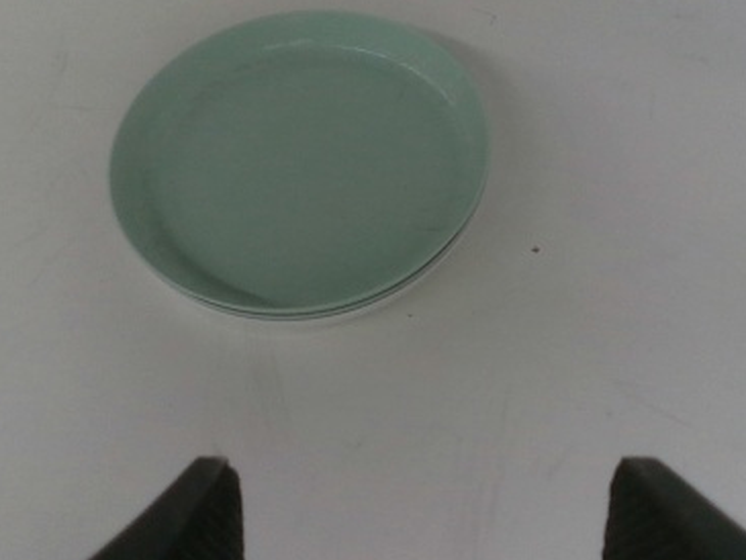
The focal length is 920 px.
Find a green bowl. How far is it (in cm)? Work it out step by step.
Location: (303, 156)
Edges: (111, 165), (487, 165)
Size in the image = 487 - 111 = 376 px
Actual size ≈ 18.5 cm
Depth = focal length · actual size / size in the image = 920 · 18.5 / 376 = 45.3 cm
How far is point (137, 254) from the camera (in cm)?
42.8
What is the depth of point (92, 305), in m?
0.444
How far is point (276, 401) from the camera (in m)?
0.407
